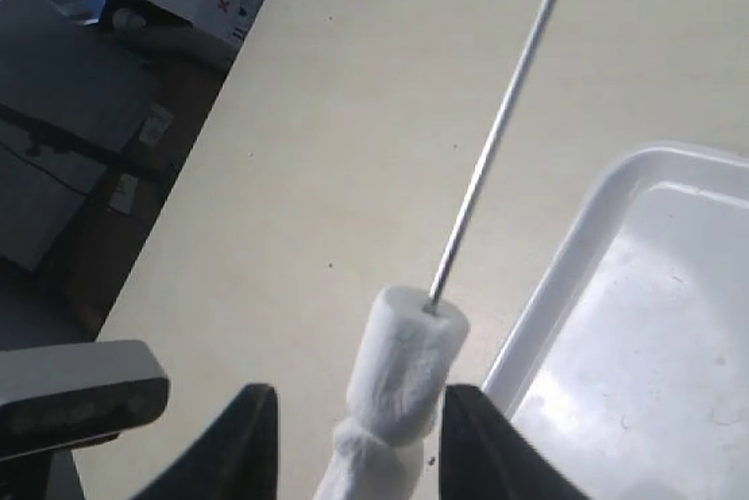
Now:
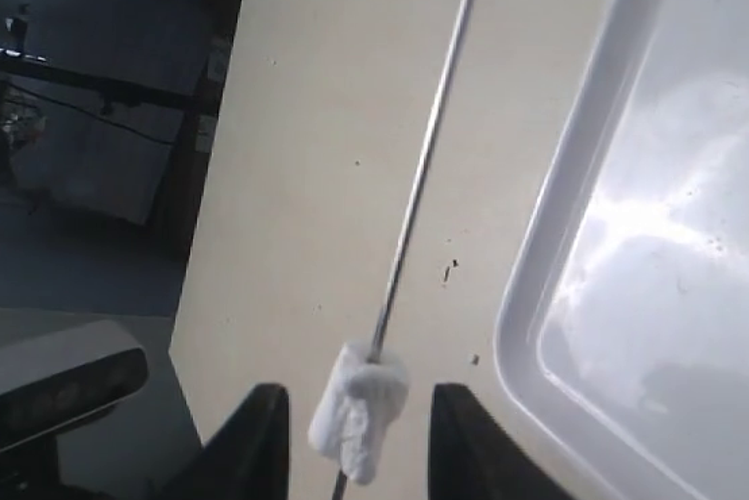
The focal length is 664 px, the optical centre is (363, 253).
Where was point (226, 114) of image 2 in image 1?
[180, 187]
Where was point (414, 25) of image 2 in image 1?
[406, 163]
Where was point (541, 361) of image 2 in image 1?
hidden
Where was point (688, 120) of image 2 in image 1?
[641, 298]
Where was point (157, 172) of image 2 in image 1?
[62, 220]
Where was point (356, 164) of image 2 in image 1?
[328, 266]
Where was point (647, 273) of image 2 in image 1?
[597, 409]
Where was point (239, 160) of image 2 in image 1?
[189, 233]
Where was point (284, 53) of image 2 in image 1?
[261, 149]
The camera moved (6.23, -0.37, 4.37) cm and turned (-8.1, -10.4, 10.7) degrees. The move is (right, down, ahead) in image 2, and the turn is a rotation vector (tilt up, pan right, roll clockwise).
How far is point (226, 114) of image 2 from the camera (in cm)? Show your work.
Same point in image 1: (180, 187)
Lens distortion: small
Without the rotation = (180, 187) rotated by (8.1, 10.4, -10.7) degrees = (284, 118)
Shift in x = 284 - 226 = 58 px
Pixels from centre = 284 - 363 = -79 px
Depth = (focal length * move right - pixels from centre * move ahead) / shift = (664 * 6.23 - (-79) * 4.37) / 58 = (4136.72 - (-345.23)) / 58 = 4481.95 / 58 = 77.3 cm
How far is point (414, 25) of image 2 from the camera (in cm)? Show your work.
Same point in image 1: (406, 163)
Lens distortion: small
Without the rotation = (406, 163) rotated by (8.1, 10.4, -10.7) degrees = (505, 43)
Shift in x = 505 - 414 = 91 px
Pixels from centre = 505 - 363 = 142 px
Depth = (focal length * move right - pixels from centre * move ahead) / shift = (664 * 6.23 - 142 * 4.37) / 91 = (4136.72 - 620.54) / 91 = 3516.18 / 91 = 38.6 cm
